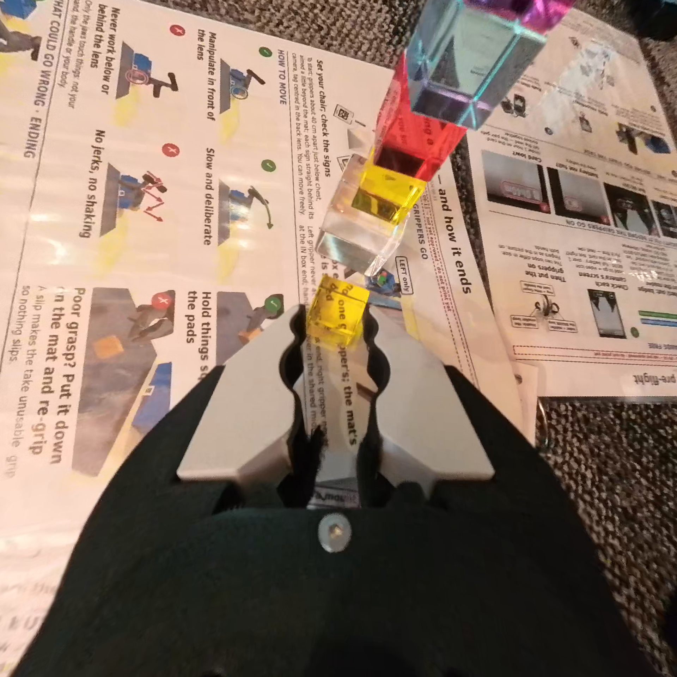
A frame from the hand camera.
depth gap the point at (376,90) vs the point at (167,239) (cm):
6
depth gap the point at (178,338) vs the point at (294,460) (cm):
6
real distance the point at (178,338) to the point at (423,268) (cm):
15
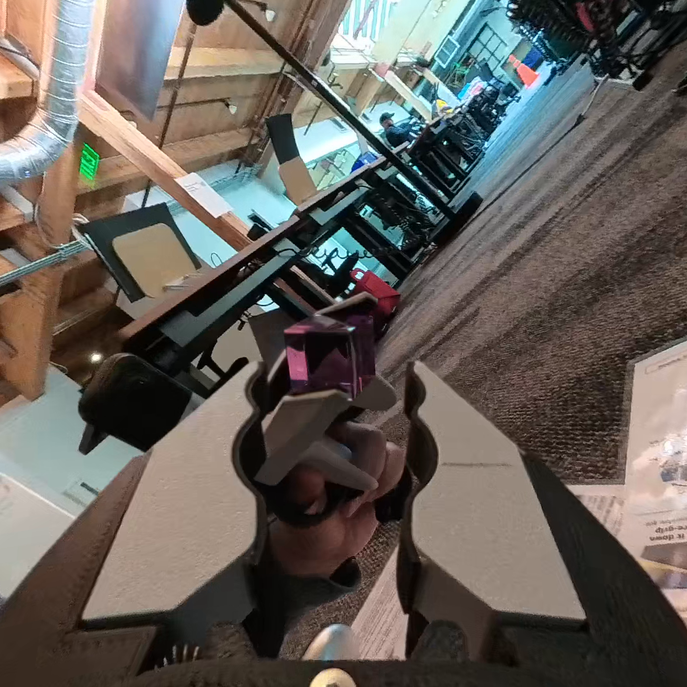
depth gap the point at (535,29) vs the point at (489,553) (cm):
445
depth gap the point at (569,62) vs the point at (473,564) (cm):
488
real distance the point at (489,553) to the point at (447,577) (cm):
1
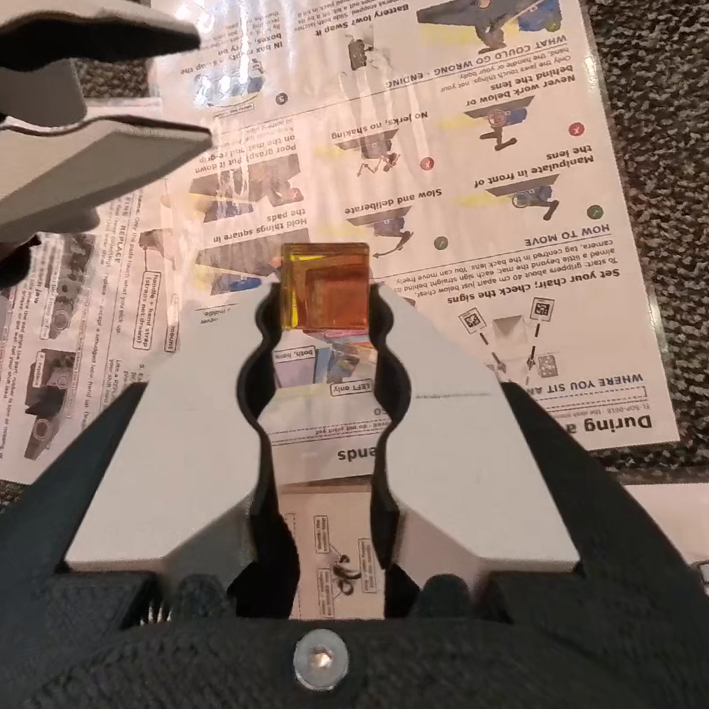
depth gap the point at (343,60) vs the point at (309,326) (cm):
18
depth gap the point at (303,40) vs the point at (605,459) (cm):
4
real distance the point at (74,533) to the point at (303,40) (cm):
35
